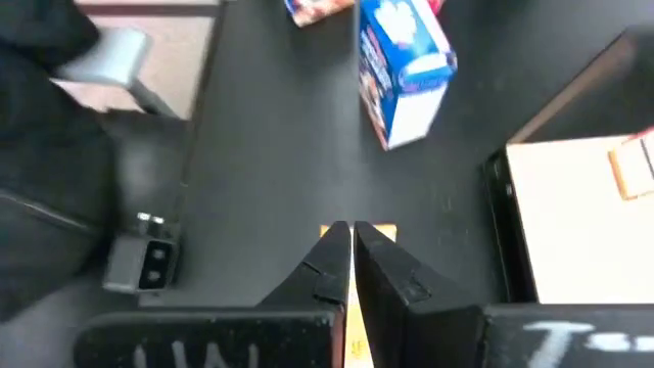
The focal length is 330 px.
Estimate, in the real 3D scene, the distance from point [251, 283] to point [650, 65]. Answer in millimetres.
428 mm
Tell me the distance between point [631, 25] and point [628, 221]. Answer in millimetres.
222 mm
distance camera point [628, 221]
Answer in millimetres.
239 mm
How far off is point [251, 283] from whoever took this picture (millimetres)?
297 mm
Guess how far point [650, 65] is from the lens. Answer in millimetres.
315 mm
